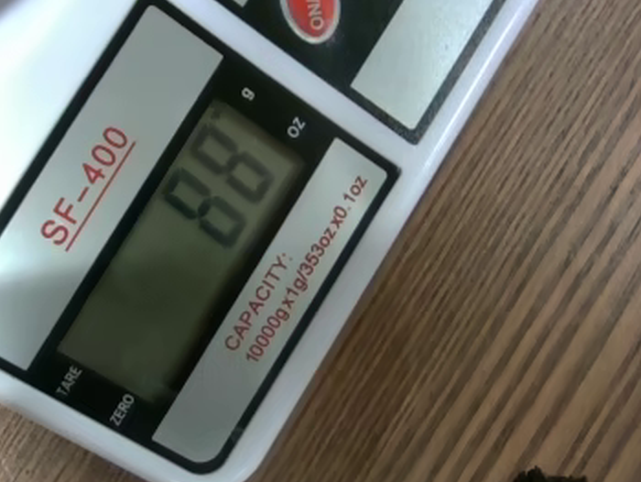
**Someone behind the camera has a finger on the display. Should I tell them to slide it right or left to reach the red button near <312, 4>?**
Right.

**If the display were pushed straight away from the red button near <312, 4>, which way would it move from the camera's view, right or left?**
Left.

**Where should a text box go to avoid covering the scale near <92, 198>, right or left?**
Right.

